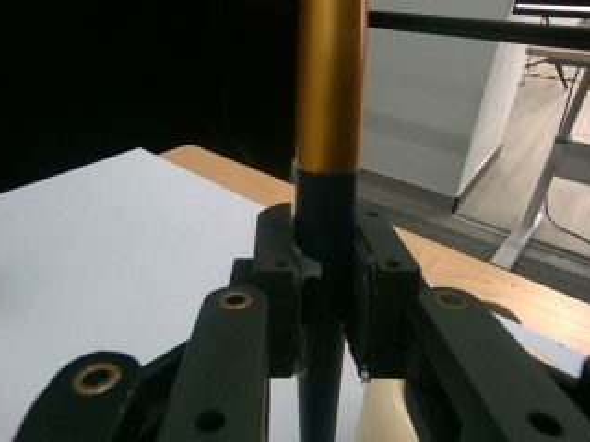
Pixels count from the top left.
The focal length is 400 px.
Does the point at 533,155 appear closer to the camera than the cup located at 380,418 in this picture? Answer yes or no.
No
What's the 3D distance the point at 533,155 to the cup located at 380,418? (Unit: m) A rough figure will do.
Around 2.65 m, point to point.
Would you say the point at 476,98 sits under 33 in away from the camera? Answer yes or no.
No
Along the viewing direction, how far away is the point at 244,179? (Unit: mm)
I'd estimate 608 mm.
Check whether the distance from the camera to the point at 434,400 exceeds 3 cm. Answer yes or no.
Yes
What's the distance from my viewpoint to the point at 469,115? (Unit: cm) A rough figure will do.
Looks like 158 cm.
